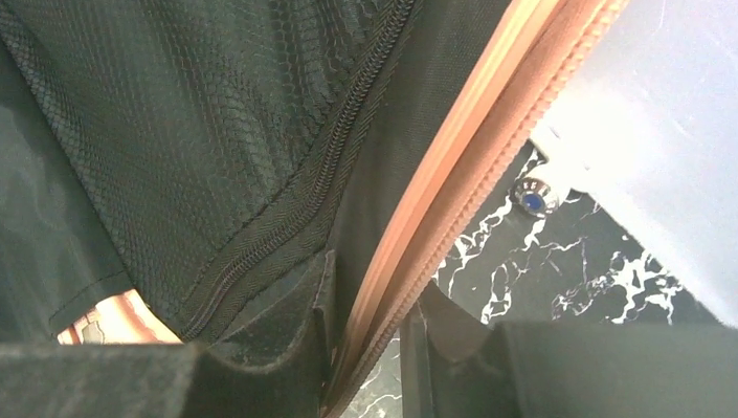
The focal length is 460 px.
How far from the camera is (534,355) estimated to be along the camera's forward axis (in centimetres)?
3.4

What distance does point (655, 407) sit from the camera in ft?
0.101

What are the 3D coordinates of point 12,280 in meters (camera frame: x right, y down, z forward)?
(-0.242, 0.048, 0.308)

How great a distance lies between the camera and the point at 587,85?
1.175ft

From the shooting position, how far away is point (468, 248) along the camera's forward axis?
1.226ft

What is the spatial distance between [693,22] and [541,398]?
1.099 ft

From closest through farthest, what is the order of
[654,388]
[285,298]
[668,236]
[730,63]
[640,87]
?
[654,388]
[285,298]
[730,63]
[640,87]
[668,236]

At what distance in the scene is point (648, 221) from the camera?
0.399 meters

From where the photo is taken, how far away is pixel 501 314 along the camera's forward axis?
0.363m

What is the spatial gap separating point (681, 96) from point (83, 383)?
37.8cm

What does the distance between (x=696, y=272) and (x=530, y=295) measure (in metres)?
0.161

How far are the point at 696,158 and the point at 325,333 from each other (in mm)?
354

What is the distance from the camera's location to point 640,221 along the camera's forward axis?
404 millimetres

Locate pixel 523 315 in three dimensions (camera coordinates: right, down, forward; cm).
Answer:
(12.6, 8.7, 36.6)

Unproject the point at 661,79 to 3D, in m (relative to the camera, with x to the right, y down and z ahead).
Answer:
(0.205, -0.091, 0.312)

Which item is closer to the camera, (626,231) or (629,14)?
(629,14)

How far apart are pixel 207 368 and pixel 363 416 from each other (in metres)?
0.312

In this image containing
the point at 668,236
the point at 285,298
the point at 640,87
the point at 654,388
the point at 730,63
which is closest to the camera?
the point at 654,388

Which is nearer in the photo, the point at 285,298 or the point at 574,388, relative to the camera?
the point at 574,388

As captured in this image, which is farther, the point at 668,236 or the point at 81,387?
the point at 668,236

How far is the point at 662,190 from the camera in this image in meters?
0.371

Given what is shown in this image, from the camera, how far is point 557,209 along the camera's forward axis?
40.1cm

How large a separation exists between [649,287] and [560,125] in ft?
0.540
